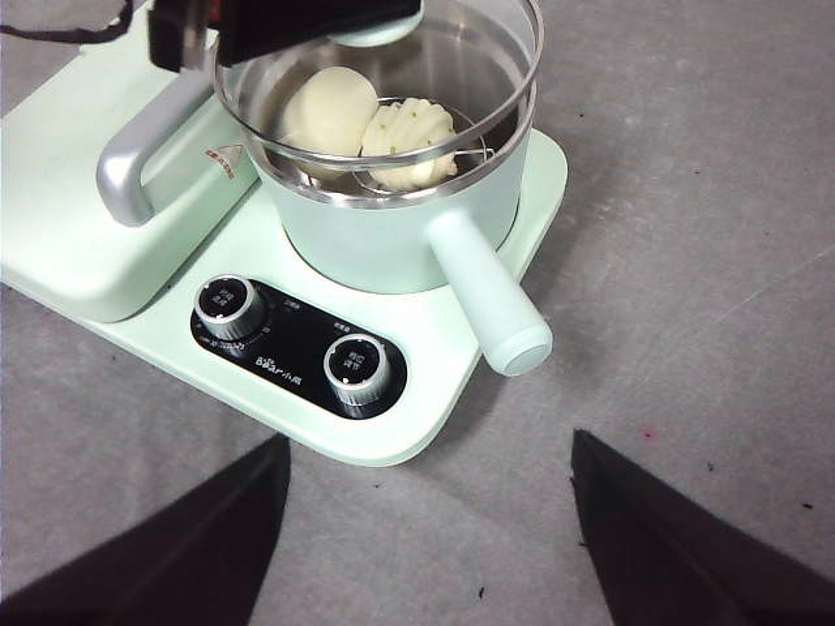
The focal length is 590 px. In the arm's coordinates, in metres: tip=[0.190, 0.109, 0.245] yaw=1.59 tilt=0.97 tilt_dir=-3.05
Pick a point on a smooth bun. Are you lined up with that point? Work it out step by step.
Smooth bun: at (326, 111)
Where the gripper would land if lowered vertically: (472, 610)
Gap right in the picture ~ -0.067 m
Gap up in the picture ~ 0.230 m
Picture right, in the arm's axes = (cos(yaw), sin(yaw)) = (cos(1.59), sin(1.59)) = (-0.019, 1.000)
Picture up, in the arm's axes = (-sin(yaw), cos(yaw)) = (-1.000, -0.019)
Move = gap right * picture right + gap up * picture up = -0.067 * (-0.019, 1.000) + 0.230 * (-1.000, -0.019) = (-0.229, -0.071) m
Goal = tip + move = (0.190, 0.109) + (-0.229, -0.071) = (-0.039, 0.038) m
Distance to move = sqrt((-0.229)**2 + (-0.071)**2) = 0.240 m
Lined up (within 0.02 m)? 0.240 >= 0.02, so no
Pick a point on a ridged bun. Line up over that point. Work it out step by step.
Ridged bun: at (415, 131)
Where the gripper would land if lowered vertically: (472, 610)
Gap right in the picture ~ -0.018 m
Gap up in the picture ~ 0.219 m
Picture right, in the arm's axes = (cos(yaw), sin(yaw)) = (cos(1.59), sin(1.59)) = (-0.019, 1.000)
Picture up, in the arm's axes = (-sin(yaw), cos(yaw)) = (-1.000, -0.019)
Move = gap right * picture right + gap up * picture up = -0.018 * (-0.019, 1.000) + 0.219 * (-1.000, -0.019) = (-0.219, -0.022) m
Goal = tip + move = (0.190, 0.109) + (-0.219, -0.022) = (-0.029, 0.087) m
Distance to move = sqrt((-0.219)**2 + (-0.022)**2) = 0.220 m
Lined up already (within 0.02 m)? 0.220 >= 0.02, so no
